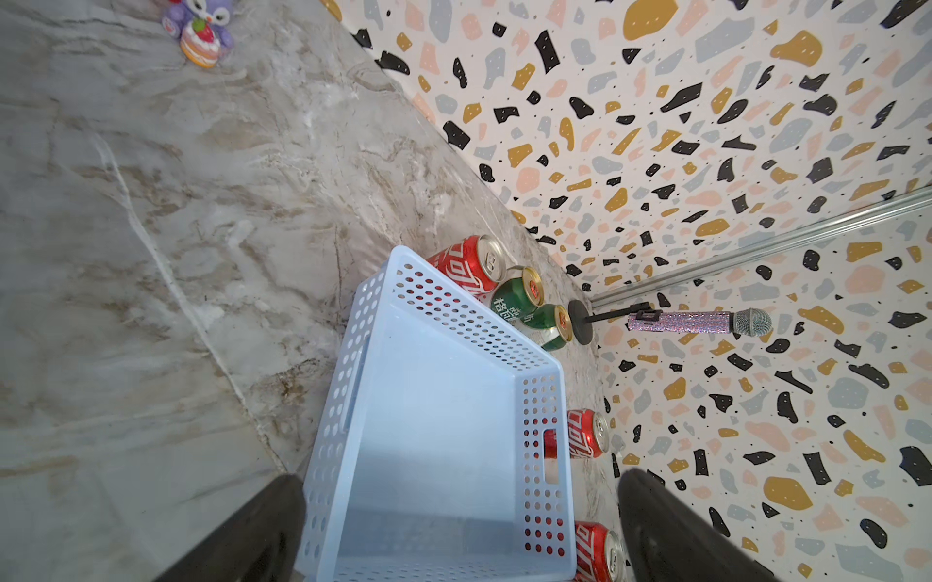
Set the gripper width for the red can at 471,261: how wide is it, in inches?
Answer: approximately 2.5in
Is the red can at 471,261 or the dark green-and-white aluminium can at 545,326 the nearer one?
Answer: the red can
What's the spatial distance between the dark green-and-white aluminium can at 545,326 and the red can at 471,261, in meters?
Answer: approximately 0.166m
